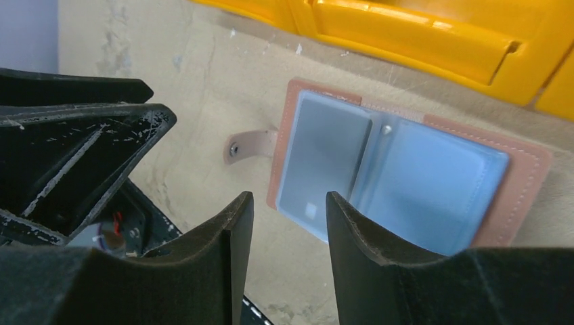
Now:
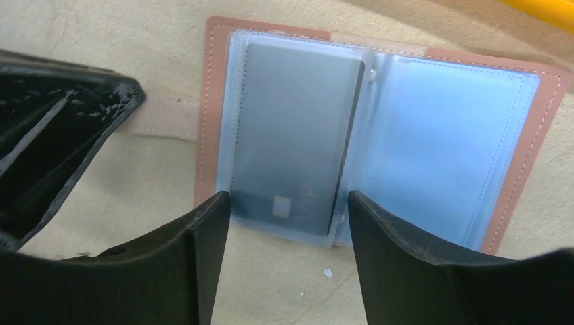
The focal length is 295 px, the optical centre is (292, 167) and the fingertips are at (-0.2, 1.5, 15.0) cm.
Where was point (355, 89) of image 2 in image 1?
[364, 137]
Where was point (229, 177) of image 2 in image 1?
[284, 182]
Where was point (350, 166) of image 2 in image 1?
[361, 190]
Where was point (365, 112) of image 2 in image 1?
[377, 155]
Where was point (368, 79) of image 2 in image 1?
[381, 132]
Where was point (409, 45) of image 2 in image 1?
[416, 111]
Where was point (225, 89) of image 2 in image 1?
[292, 127]
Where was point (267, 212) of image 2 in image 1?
[303, 214]
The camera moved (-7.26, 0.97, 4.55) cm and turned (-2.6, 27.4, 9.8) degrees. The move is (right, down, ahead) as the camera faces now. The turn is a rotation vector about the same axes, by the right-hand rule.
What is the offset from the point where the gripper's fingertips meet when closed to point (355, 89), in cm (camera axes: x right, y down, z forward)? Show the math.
Same point in image 1: (364, 137)
Lens distortion: small
With the camera's turn undone = (364, 137) rotated by (2.6, -27.4, -9.8) degrees = (213, 123)
Parallax in x = 213 − 355 = -142 px
Pixels from centre = 213 − 292 = -79 px
Depth = (focal length × move right − pixels from centre × move ahead) ÷ parallax = (295 × (-7.26) − (-79) × 4.55) ÷ (-142) = (-2141.7 − (-359.45)) ÷ (-142) = -1782.25 ÷ (-142) = 12.6 cm
Right of the camera = (x − centre x) × depth ÷ focal length = (355 − 292) × 12.6 ÷ 295 = 2.7 cm
Down from the camera = (y − centre y) × depth ÷ focal length = (89 − 167) × 12.6 ÷ 295 = -3.3 cm
From the fingertips = (right, down, depth) − fingertips = (2.7, -3.3, 12.6) − (-0.2, 1.5, 15.0) = (2.9, -4.8, -2.4) cm
Would closing now pinch that exact spot? no
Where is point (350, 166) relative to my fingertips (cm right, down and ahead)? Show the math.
Same point in image 1: (361, 190)
Lens distortion: small
With the camera's turn undone = (361, 190) rotated by (2.6, -27.4, -9.8) degrees = (220, 177)
Parallax in x = 220 − 350 = -130 px
Pixels from centre = 220 − 292 = -72 px
Depth = (focal length × move right − pixels from centre × move ahead) ÷ parallax = (295 × (-7.26) − (-72) × 4.55) ÷ (-130) = (-2141.7 − (-327.6)) ÷ (-130) = -1814.1 ÷ (-130) = 14.0 cm
Right of the camera = (x − centre x) × depth ÷ focal length = (350 − 292) × 14.0 ÷ 295 = 2.8 cm
Down from the camera = (y − centre y) × depth ÷ focal length = (166 − 167) × 14.0 ÷ 295 = 0.0 cm
From the fingertips = (right, down, depth) − fingertips = (2.8, 0.0, 14.0) − (-0.2, 1.5, 15.0) = (3.0, -1.5, -1.0) cm
Would closing now pinch that exact spot? maybe
